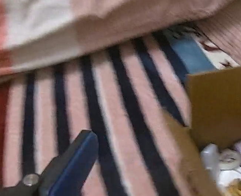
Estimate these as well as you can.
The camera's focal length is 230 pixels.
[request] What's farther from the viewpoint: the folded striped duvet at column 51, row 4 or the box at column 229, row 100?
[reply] The folded striped duvet
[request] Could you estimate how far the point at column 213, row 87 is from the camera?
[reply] 9.7 in
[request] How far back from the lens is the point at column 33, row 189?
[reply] 3.2 in
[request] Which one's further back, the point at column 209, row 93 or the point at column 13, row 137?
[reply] The point at column 13, row 137
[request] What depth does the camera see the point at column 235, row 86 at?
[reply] 10.0 in
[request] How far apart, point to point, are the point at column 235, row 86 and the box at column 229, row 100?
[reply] 0.8 in
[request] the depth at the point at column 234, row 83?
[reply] 9.9 in
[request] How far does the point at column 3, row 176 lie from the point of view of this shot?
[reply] 13.6 in
